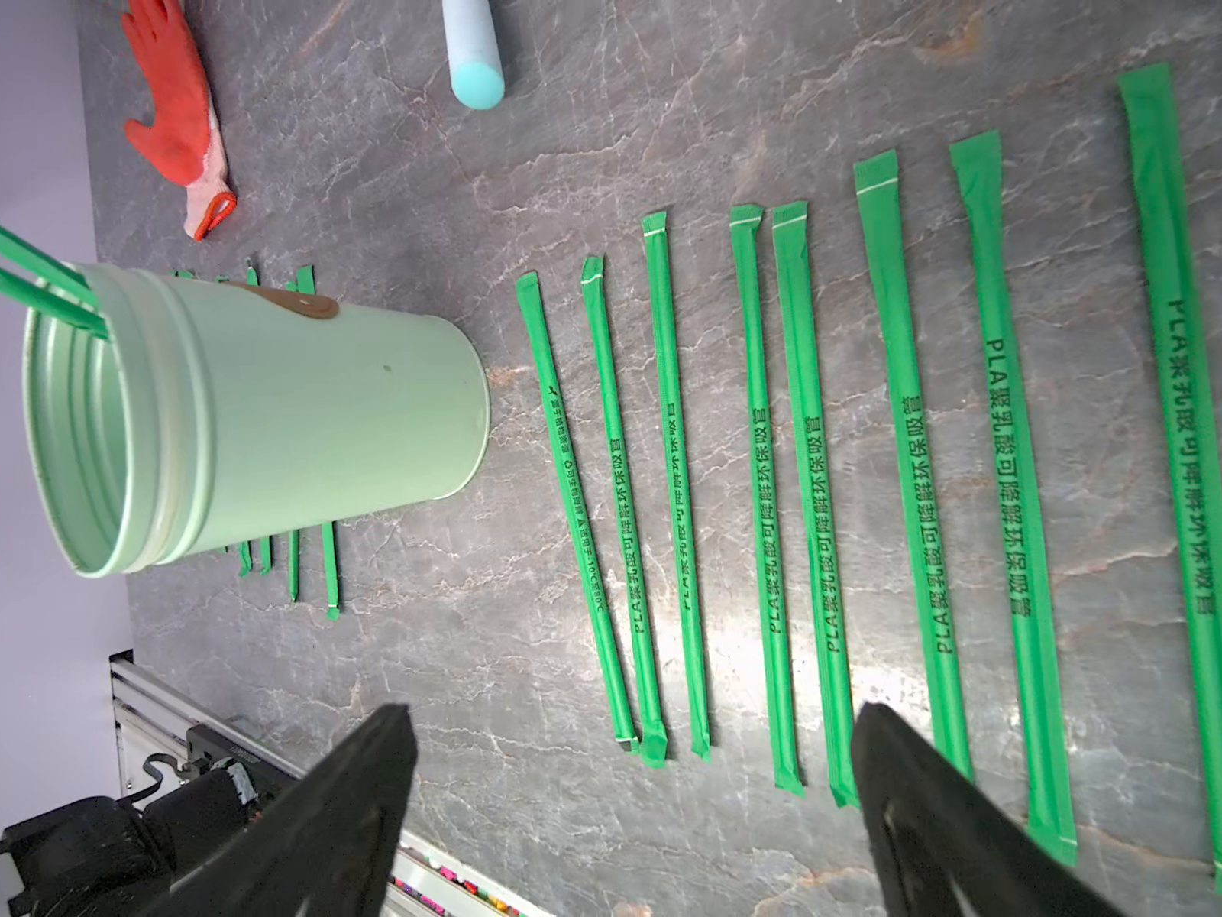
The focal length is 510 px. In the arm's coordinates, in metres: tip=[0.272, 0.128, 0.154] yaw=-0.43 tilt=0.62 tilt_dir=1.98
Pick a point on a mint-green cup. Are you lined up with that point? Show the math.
Mint-green cup: at (244, 418)
Where the gripper would land, going straight down: (787, 554)
Gap right in the picture ≈ -0.169 m
Gap up in the picture ≈ 0.052 m
Picture right, in the arm's axes = (cos(yaw), sin(yaw)) = (cos(-0.43), sin(-0.43)) = (0.909, -0.417)
Picture up, in the arm's axes = (-sin(yaw), cos(yaw)) = (0.417, 0.909)
Move = gap right × picture right + gap up × picture up = -0.169 × (0.909, -0.417) + 0.052 × (0.417, 0.909) = (-0.132, 0.118) m
Goal = tip + move = (0.272, 0.128) + (-0.132, 0.118) = (0.140, 0.246) m
Distance to move = √((-0.132)² + 0.118²) = 0.177 m
Lined up (within 0.02 m)? 0.177 ≥ 0.02, so no
